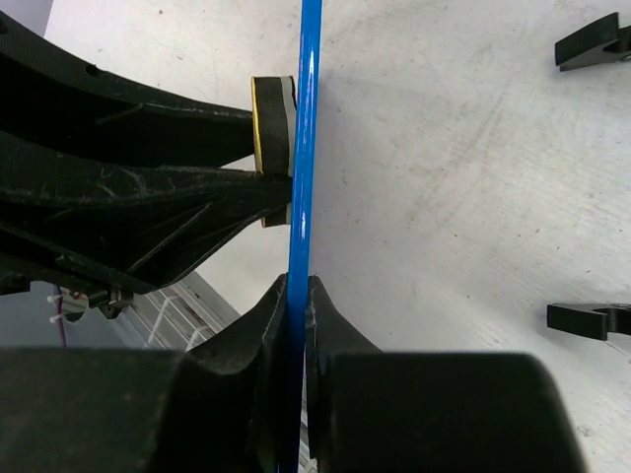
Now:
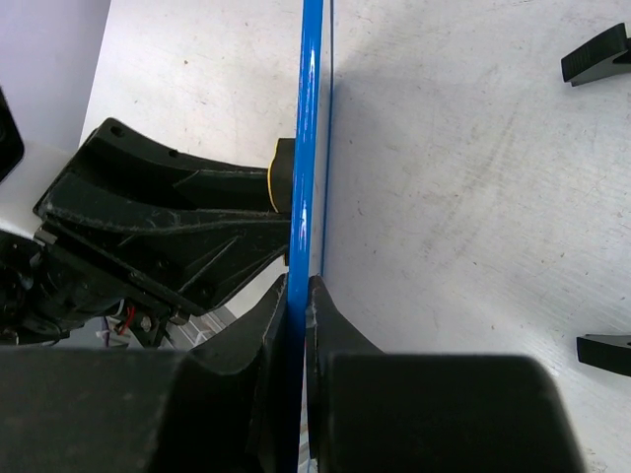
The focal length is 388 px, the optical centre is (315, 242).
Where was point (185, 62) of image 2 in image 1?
[160, 12]
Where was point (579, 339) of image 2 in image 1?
[549, 306]
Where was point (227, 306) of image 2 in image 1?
[198, 272]
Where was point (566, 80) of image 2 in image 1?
[557, 64]
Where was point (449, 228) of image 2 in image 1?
[432, 200]
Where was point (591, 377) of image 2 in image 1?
[553, 342]
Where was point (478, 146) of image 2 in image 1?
[467, 123]
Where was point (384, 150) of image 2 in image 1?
[372, 120]
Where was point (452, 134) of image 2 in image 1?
[442, 109]
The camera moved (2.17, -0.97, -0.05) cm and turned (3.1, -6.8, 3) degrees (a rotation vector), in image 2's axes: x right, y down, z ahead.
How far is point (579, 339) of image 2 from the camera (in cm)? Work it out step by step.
In image 1: (549, 306)
Lens distortion: small
Corrected for the turn = (549, 306) rotated by (-3.1, 6.8, -3) degrees = (624, 319)
Shift in x = 624 - 579 = 45 px
Pixels from centre = 624 - 315 = 309 px
Depth = (focal length * move right - pixels from centre * move ahead) / shift = (388 * 2.17 - 309 * (-0.05)) / 45 = (841.96 - (-15.45)) / 45 = 857.41 / 45 = 19.1 cm
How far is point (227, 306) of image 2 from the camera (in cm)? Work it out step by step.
In image 1: (198, 272)
Lens distortion: small
Corrected for the turn = (198, 272) rotated by (-3.1, 6.8, -3) degrees = (248, 297)
Shift in x = 248 - 227 = 21 px
Pixels from centre = 248 - 315 = -67 px
Depth = (focal length * move right - pixels from centre * move ahead) / shift = (388 * 2.17 - (-67) * (-0.05)) / 21 = (841.96 - 3.35) / 21 = 838.61 / 21 = 39.9 cm
